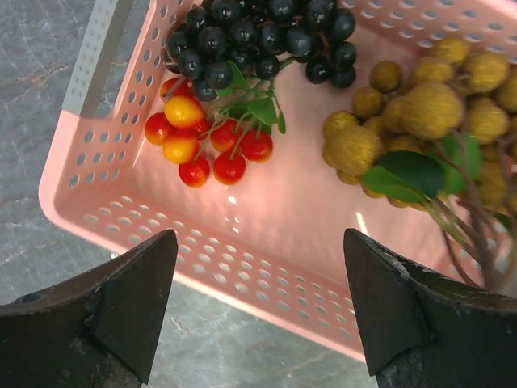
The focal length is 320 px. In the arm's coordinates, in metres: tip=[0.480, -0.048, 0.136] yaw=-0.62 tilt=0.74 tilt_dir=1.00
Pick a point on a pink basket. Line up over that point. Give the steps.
Pink basket: pixel (261, 240)
Going straight down, the gripper lands at: (265, 198)
Offset right in the image ≈ -0.003 m
Offset up in the image ≈ -0.035 m
Image right, in the arm's axes = (cos(yaw), sin(yaw)) = (cos(-0.62), sin(-0.62)) = (0.814, -0.581)
Image up, in the arm's axes = (-sin(yaw), cos(yaw)) = (0.581, 0.814)
Move = offset right * image right + offset up * image up = -0.003 * (0.814, -0.581) + (-0.035) * (0.581, 0.814) = (-0.023, -0.027) m
Target = tip + move = (0.480, -0.048) + (-0.023, -0.027) = (0.457, -0.075) m
Length of the move = sqrt((-0.023)^2 + (-0.027)^2) = 0.035 m
Lined up before the move (within 0.02 m)? 0.035 >= 0.02, so no
